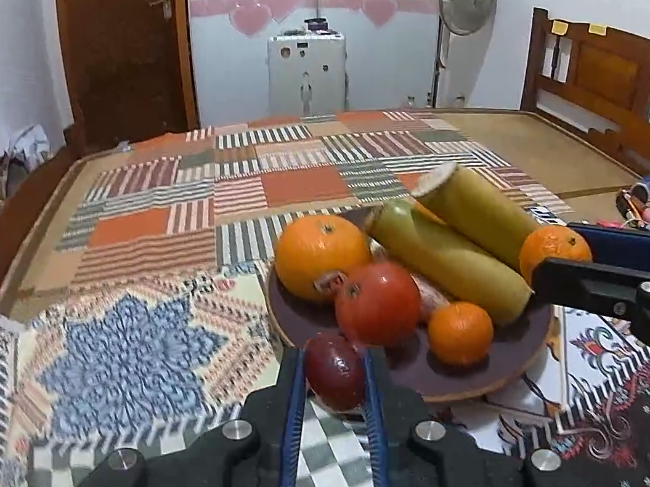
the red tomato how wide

approx. 4.8 cm

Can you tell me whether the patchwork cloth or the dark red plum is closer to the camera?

the dark red plum

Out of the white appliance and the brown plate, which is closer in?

the brown plate

